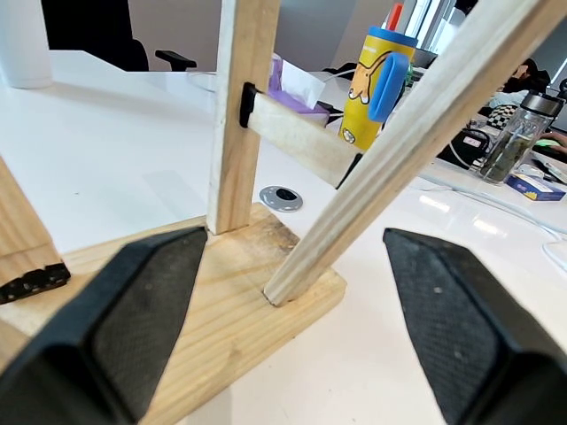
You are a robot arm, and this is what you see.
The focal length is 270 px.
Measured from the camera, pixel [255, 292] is 19 centimeters away.
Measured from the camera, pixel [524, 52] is 8 centimeters away.
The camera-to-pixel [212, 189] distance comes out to 20 centimeters.
